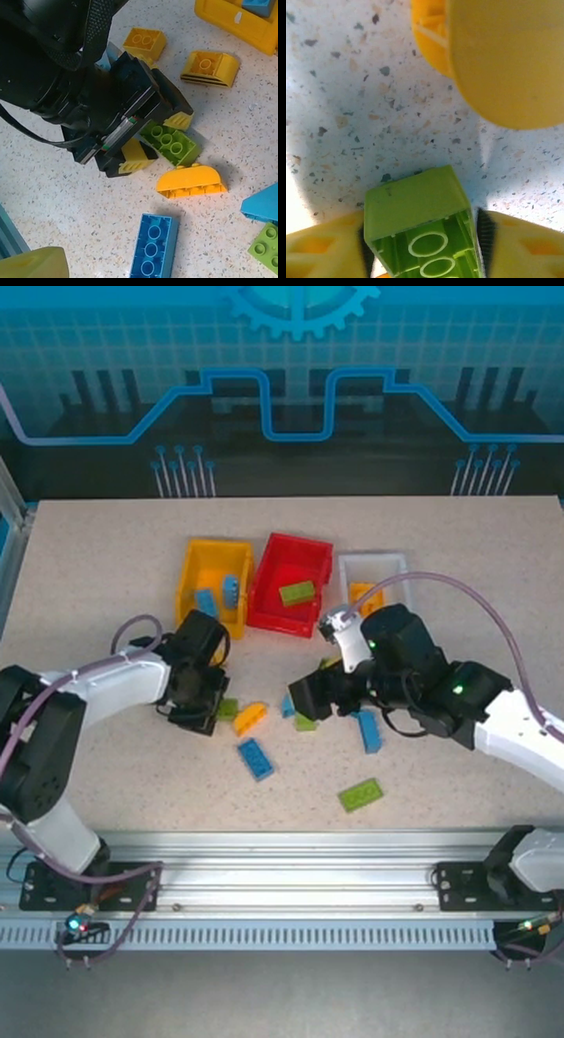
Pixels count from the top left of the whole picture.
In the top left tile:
According to the wrist camera, the yellow bin near (236, 13) sits relative to the claw's center line at 0.056 meters up.
To be level with the yellow bin near (236, 13), the gripper must still advance 0.288 meters.
Right now, the blue brick near (153, 250) is 0.207 meters from the gripper tips.
For the fingers to line up with the yellow bin near (236, 13), the hand should shift 0.058 meters to the right.
